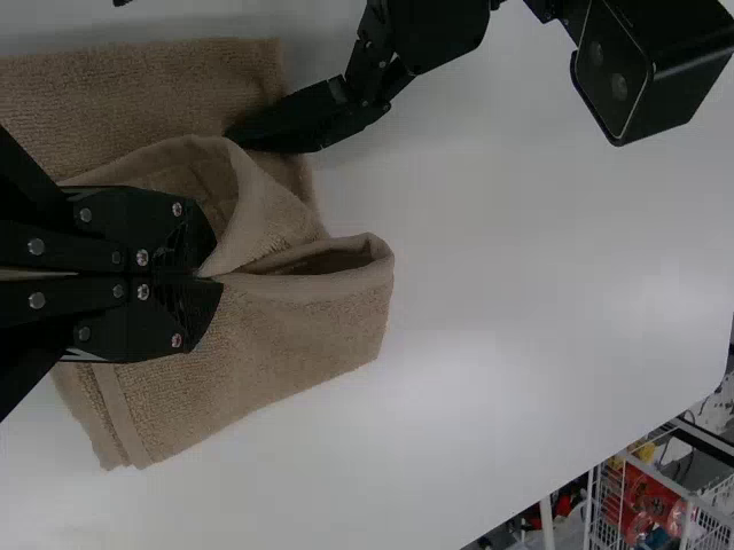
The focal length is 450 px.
the surface at (436, 458) camera distance: 43.2 centimetres.
the surface at (508, 139) depth: 38.6 centimetres.
the surface at (142, 368) range from camera: 25.4 centimetres.
